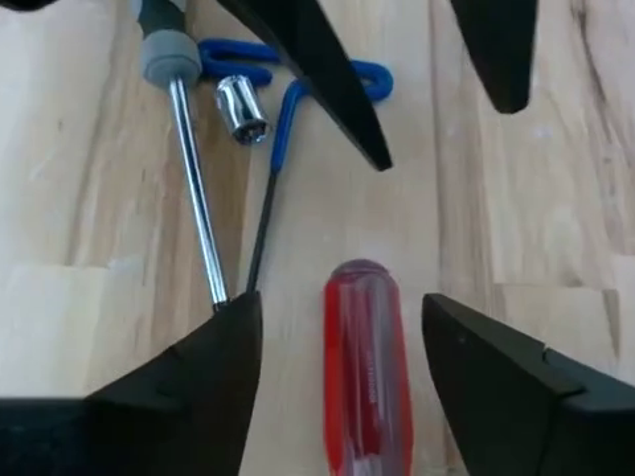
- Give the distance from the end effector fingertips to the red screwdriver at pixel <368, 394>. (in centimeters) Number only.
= 2.6
